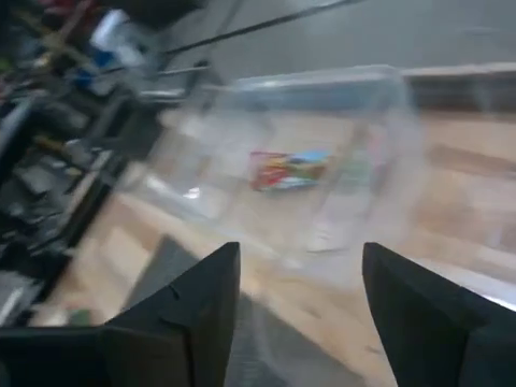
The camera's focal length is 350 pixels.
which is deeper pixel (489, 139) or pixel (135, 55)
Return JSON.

{"value": "pixel (135, 55)"}

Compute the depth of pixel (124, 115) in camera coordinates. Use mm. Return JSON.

{"value_mm": 552}

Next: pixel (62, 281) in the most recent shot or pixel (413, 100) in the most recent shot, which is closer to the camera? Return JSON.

{"value": "pixel (413, 100) in the most recent shot"}

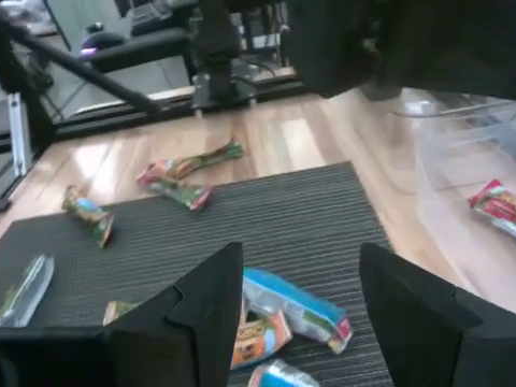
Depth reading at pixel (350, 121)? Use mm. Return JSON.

{"value_mm": 578}

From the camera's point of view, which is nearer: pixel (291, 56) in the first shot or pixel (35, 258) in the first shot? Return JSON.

{"value": "pixel (35, 258) in the first shot"}

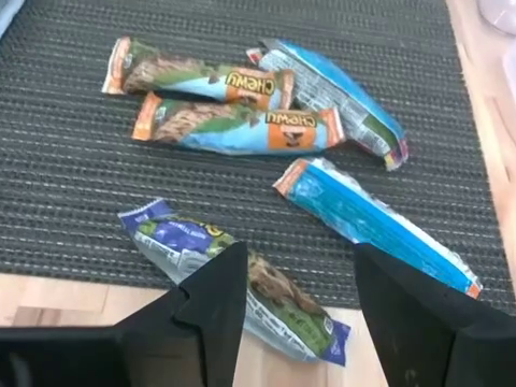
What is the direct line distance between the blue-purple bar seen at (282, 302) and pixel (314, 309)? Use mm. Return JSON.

{"value_mm": 19}

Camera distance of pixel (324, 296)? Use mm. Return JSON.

{"value_mm": 204}

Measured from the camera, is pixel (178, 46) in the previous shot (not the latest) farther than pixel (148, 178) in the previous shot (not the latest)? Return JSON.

{"value": true}

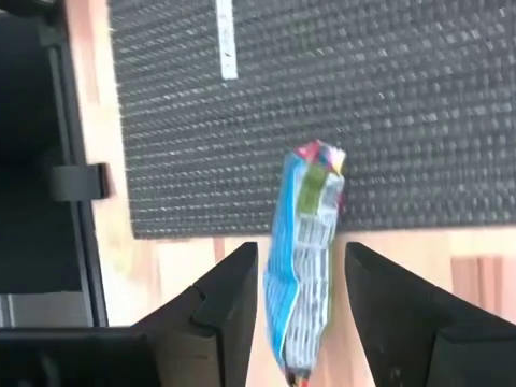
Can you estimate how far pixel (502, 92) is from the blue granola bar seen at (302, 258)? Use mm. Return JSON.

{"value_mm": 122}

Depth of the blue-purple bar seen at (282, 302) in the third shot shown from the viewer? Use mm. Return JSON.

{"value_mm": 173}

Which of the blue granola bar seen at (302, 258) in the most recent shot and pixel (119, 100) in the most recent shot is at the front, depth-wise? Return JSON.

{"value": "blue granola bar seen at (302, 258) in the most recent shot"}

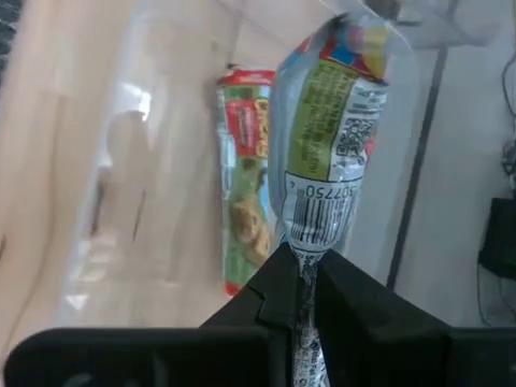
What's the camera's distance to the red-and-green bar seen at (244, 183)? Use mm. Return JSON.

{"value_mm": 200}

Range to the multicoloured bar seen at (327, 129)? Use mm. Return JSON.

{"value_mm": 84}

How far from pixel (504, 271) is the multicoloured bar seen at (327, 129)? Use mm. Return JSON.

{"value_mm": 2742}

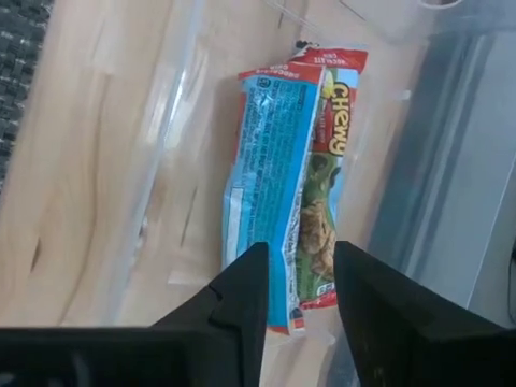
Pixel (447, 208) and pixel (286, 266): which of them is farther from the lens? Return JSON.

{"value": "pixel (447, 208)"}

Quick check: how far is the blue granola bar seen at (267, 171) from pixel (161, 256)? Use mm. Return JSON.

{"value_mm": 63}

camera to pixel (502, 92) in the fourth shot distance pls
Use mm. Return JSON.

{"value_mm": 158}

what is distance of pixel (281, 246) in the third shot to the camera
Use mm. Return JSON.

{"value_mm": 216}

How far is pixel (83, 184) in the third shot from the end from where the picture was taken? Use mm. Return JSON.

{"value_mm": 251}

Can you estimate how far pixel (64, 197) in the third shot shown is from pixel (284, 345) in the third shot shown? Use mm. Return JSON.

{"value_mm": 157}

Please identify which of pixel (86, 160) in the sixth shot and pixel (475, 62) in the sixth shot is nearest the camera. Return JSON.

{"value": "pixel (86, 160) in the sixth shot"}

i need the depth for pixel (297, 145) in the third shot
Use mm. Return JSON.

{"value_mm": 228}

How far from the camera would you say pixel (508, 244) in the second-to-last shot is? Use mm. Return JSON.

{"value_mm": 2210}

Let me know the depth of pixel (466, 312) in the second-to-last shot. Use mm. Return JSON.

{"value_mm": 2283}

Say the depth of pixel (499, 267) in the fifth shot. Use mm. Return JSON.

{"value_mm": 2251}

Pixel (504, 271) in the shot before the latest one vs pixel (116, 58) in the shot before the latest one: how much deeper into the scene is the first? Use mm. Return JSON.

{"value_mm": 2059}

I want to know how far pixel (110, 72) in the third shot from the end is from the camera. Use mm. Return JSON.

{"value_mm": 244}

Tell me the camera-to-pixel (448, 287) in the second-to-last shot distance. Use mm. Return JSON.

{"value_mm": 2110}

